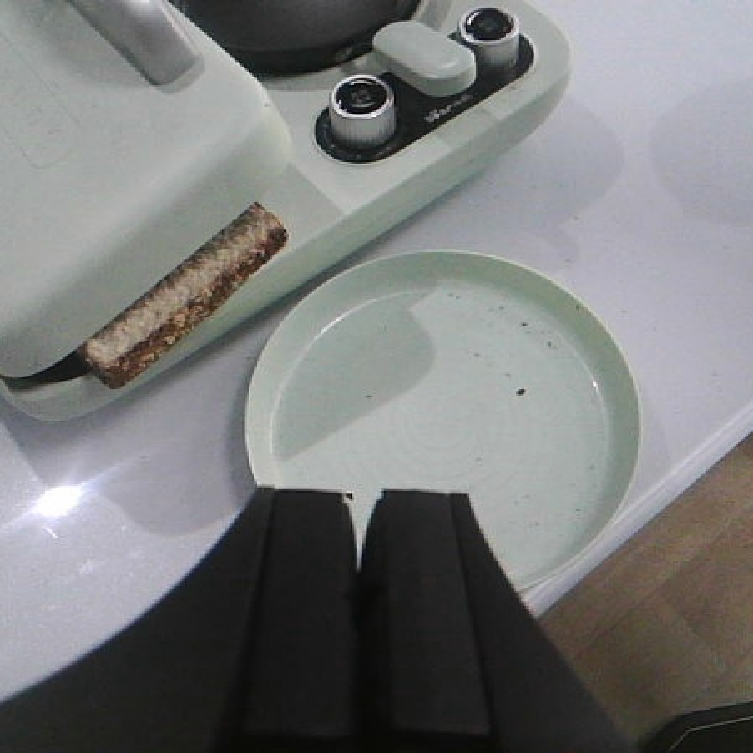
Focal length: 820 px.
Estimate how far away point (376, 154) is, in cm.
41.5
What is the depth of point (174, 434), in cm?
41.0
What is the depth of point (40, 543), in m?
0.385
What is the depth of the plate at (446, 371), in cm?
38.8
